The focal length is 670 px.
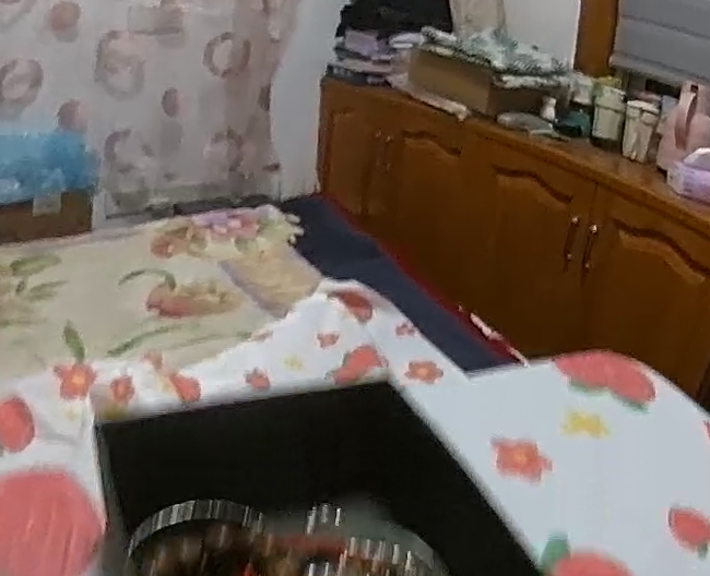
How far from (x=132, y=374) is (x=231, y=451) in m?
0.464

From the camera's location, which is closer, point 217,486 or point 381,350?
point 217,486

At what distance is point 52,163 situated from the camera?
5.963 feet

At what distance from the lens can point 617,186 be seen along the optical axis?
4.604 ft

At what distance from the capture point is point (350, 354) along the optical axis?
35.44 inches

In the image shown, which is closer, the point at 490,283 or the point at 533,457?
the point at 533,457

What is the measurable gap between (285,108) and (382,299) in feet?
4.479

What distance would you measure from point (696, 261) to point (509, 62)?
0.699m

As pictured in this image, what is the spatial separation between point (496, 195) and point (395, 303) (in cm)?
69.3

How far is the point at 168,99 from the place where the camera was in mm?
1998

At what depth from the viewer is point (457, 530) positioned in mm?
245

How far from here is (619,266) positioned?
1.416 meters

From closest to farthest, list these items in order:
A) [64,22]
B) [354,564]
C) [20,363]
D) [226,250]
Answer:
1. [354,564]
2. [20,363]
3. [226,250]
4. [64,22]

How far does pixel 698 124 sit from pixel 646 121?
17.7 centimetres

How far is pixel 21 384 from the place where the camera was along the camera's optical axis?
2.467ft

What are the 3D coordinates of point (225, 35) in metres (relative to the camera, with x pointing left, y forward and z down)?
(0.363, 2.004, -0.816)

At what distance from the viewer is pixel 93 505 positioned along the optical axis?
0.881 feet

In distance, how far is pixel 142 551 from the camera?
0.236 meters

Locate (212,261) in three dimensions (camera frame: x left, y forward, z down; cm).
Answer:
(26.5, 125.2, -5.4)

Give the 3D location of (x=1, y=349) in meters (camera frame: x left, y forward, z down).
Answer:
(0.518, 0.895, 0.074)

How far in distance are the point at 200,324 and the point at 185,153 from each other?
1198 millimetres

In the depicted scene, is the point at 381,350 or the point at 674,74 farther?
the point at 674,74

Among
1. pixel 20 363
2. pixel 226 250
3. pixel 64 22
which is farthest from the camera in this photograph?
pixel 64 22
